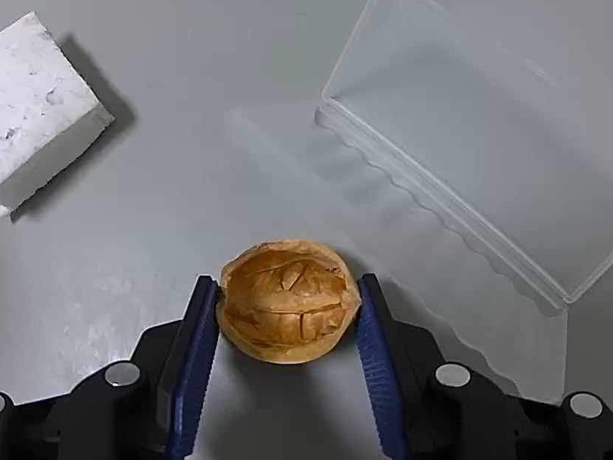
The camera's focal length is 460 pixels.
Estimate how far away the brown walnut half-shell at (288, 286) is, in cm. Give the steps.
Physical size ~ 3.3 cm
Opposite edges: (288, 240), (288, 363)
Size in the image = 363 - 240 = 123 px
Depth = focal length * physical size / size in the image = 460 * 3.3 / 123 = 12.3 cm
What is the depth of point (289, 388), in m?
0.120
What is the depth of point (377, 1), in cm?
17.2
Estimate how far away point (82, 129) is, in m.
0.150
